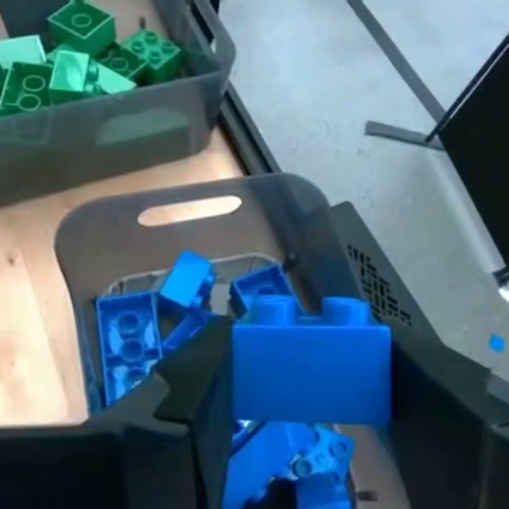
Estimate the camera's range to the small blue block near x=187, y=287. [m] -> 0.263 meters
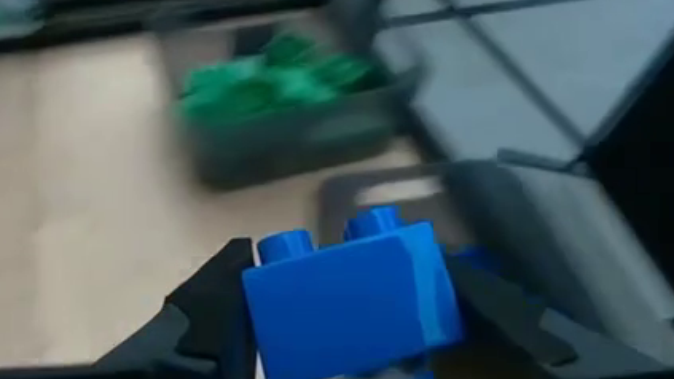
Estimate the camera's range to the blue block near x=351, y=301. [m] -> 0.078 meters
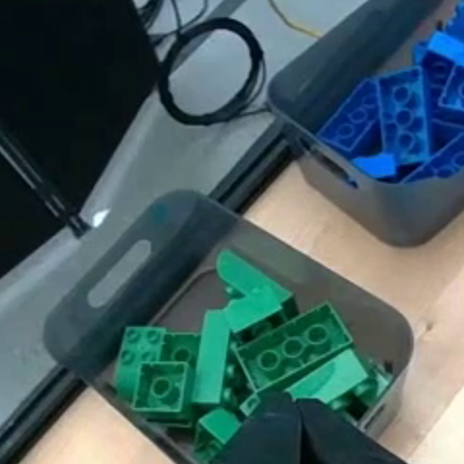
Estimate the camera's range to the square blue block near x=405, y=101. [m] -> 0.438 meters
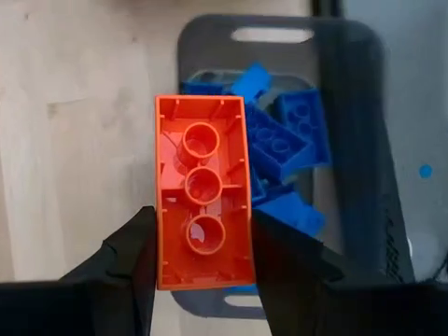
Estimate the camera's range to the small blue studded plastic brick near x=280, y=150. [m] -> 0.233 meters
